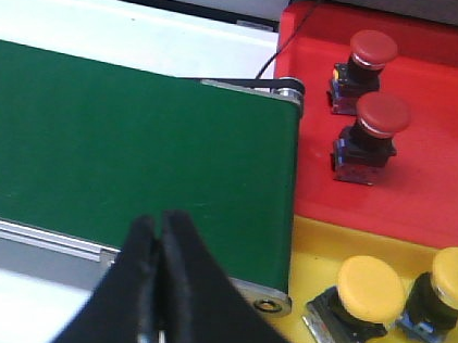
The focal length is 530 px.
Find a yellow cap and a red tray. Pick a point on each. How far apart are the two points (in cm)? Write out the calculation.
Yellow cap: at (370, 288), depth ≈ 29.8 cm
Red tray: at (440, 193), depth ≈ 43.3 cm
Difference in the image plane ≈ 11.4 cm
Depth difference = 43.3 − 29.8 = 13.5 cm
Total distance = √(difference in the image plane² + depth difference²) = √(11.4² + 13.5²) = 17.7 cm
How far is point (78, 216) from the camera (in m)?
0.325
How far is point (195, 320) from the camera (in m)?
0.075
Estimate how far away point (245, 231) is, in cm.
32.7
